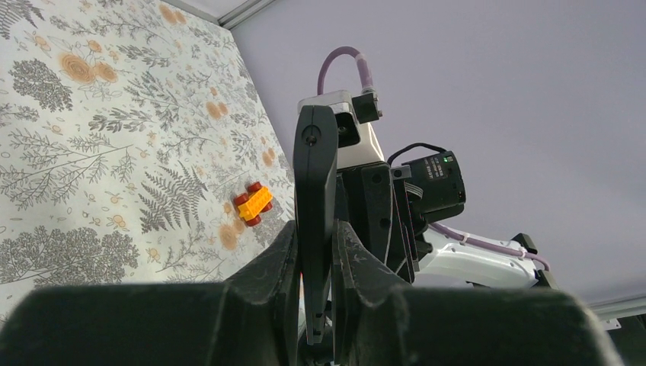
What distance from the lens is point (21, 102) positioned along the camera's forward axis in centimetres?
33.7

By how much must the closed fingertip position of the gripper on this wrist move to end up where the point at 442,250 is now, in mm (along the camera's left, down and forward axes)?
(-144, 58, 245)

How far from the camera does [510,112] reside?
749 mm

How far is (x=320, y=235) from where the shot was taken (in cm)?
10.9

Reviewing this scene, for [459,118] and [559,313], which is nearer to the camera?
[559,313]

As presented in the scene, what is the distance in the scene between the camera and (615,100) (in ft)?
2.257

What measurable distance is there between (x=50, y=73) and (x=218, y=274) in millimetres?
333

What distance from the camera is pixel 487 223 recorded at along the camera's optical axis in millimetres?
816

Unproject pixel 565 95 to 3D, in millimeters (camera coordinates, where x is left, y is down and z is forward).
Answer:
(-529, -199, 711)

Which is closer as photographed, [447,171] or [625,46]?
[447,171]

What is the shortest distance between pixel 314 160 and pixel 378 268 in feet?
0.120

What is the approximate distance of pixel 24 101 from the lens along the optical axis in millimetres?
341

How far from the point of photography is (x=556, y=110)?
72.2 centimetres

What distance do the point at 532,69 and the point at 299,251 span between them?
0.819 m

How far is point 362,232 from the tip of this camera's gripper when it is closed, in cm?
10.1

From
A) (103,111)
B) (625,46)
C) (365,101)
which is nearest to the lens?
(365,101)

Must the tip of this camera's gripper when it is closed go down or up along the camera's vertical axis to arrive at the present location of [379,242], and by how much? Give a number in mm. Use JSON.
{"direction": "down", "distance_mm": 21}

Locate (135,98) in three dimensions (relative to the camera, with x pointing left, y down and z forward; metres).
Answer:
(0.280, -0.130, 0.481)

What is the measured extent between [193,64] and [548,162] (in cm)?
80.8

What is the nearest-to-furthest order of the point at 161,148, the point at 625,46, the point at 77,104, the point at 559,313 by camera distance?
the point at 559,313 < the point at 77,104 < the point at 161,148 < the point at 625,46

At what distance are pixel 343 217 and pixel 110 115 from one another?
0.369m

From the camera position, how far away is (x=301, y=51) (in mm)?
858

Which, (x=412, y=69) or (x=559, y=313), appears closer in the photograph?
(x=559, y=313)

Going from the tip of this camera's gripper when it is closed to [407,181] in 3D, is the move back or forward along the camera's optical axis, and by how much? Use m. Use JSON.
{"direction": "forward", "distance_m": 0.174}

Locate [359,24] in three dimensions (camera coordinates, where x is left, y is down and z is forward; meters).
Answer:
(-0.087, -0.398, 0.803)

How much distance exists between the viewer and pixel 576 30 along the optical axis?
26.84 inches

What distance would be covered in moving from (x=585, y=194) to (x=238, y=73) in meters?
0.873
